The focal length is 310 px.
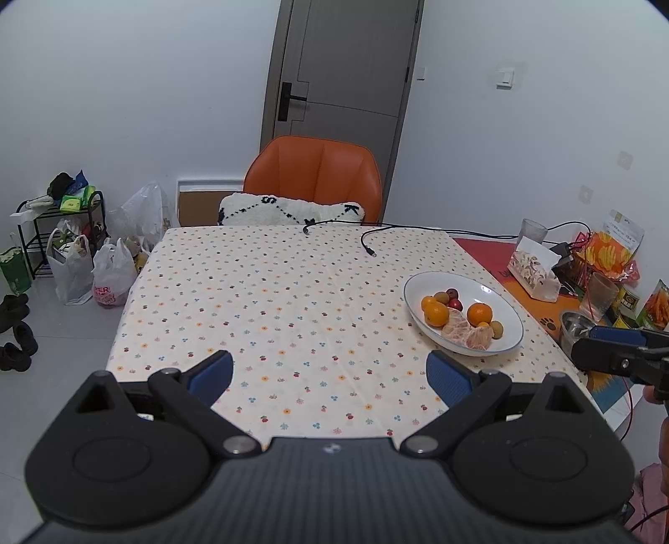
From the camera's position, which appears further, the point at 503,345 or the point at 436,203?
the point at 436,203

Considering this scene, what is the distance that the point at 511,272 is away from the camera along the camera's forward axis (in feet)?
2.24

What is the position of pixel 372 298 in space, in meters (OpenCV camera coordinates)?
(0.066, 0.031, 0.500)

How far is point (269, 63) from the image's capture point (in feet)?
4.64

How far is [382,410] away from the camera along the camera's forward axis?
1.038ft

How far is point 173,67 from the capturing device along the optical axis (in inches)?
49.29

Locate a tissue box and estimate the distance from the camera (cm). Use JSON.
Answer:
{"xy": [533, 270], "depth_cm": 59.3}

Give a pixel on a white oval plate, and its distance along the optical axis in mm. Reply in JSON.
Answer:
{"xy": [507, 305], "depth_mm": 474}

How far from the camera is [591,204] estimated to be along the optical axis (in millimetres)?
726

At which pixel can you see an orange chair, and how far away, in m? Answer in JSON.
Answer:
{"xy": [314, 176], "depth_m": 1.067}

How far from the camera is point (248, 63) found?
138.1 cm

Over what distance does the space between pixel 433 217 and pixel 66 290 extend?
2.09 meters

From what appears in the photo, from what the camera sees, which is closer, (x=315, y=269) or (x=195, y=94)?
(x=315, y=269)

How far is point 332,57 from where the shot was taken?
1.48 metres

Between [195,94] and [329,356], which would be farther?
[195,94]

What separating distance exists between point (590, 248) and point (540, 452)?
1.00m

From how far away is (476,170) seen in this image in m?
1.26

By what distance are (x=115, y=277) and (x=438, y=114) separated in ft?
6.23

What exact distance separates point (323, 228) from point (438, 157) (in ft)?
3.72

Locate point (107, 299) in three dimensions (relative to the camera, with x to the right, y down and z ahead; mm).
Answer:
(-1158, 103, 1303)
